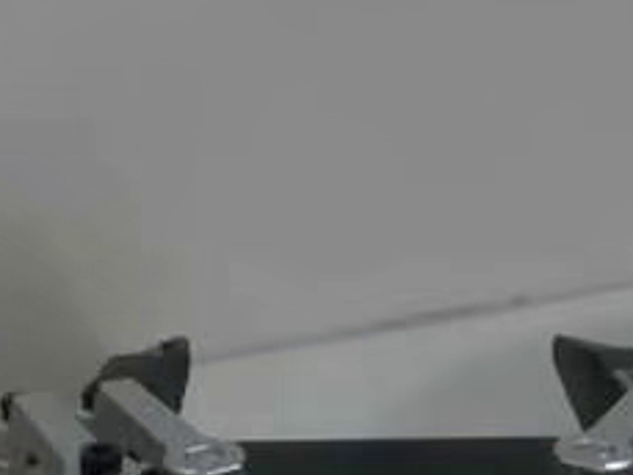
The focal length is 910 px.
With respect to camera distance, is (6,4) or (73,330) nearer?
(6,4)

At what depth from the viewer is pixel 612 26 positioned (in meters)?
0.63

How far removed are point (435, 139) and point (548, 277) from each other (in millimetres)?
138

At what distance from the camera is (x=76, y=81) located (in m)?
0.68

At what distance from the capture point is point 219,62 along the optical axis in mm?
662

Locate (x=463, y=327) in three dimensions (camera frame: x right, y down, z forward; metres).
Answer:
(0.109, 0.065, 0.685)

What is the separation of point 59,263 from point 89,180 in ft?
0.24

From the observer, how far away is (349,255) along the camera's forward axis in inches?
27.63

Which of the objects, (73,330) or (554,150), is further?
(73,330)

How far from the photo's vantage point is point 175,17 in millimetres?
654

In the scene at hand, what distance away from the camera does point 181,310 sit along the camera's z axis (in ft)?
2.39

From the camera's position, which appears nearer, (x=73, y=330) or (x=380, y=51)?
(x=380, y=51)

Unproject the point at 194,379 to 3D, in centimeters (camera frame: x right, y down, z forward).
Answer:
(-9.2, 10.6, 70.5)

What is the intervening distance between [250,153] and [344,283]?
0.12m

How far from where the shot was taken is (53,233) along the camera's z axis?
716 millimetres

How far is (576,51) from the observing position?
2.092ft

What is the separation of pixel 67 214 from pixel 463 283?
0.31 m

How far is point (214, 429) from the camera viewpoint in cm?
62.6

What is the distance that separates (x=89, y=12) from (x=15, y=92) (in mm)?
86

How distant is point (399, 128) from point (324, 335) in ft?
0.57

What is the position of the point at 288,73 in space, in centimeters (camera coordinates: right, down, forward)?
(-2.0, -12.1, 66.0)
